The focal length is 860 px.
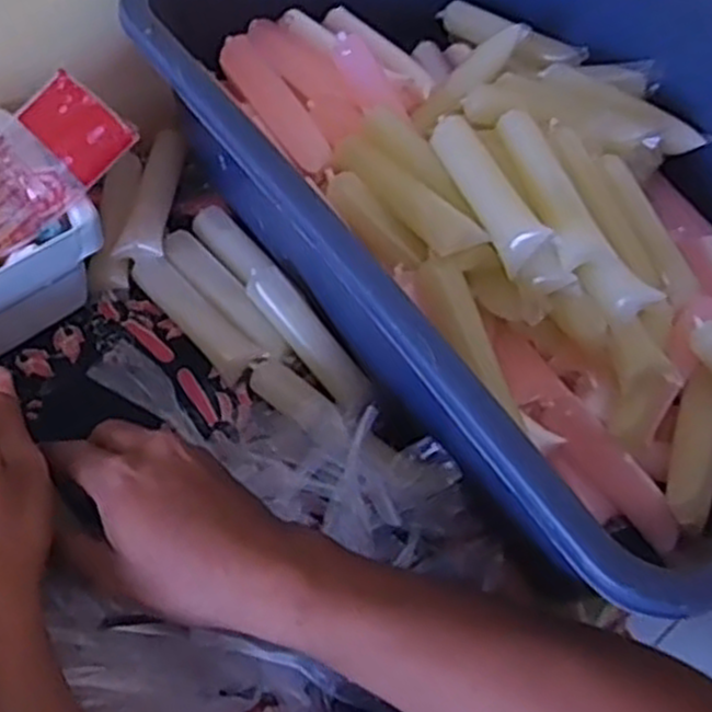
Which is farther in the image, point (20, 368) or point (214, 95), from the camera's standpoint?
point (20, 368)

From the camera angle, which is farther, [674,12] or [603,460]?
[674,12]

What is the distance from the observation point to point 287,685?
443 mm

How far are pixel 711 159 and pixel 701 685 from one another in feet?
1.19

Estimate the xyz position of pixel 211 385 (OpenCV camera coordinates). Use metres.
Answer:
(-0.093, 0.019, 0.549)

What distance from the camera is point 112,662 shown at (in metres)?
0.43

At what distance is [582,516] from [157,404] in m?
0.27

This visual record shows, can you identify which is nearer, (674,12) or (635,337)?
(635,337)

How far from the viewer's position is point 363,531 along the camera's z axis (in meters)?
0.48

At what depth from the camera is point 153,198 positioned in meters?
0.58

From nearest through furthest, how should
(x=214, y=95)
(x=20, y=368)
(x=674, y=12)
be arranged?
(x=214, y=95) < (x=20, y=368) < (x=674, y=12)

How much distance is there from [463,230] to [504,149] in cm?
7.1

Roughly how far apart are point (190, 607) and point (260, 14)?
1.334 ft

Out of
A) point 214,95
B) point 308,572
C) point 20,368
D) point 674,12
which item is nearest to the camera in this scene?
point 308,572

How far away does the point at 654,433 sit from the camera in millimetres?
552

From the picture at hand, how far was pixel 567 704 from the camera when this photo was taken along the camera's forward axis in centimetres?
40.2

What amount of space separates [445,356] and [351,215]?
0.15m

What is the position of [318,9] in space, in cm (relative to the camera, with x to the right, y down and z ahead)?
(-2.8, -25.0, 62.8)

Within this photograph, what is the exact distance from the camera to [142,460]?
1.381ft

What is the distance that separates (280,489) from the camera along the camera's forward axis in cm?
48.9

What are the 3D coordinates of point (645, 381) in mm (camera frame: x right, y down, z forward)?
(166, 15, 513)

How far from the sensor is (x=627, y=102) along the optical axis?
1.973 ft

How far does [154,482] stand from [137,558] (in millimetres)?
37
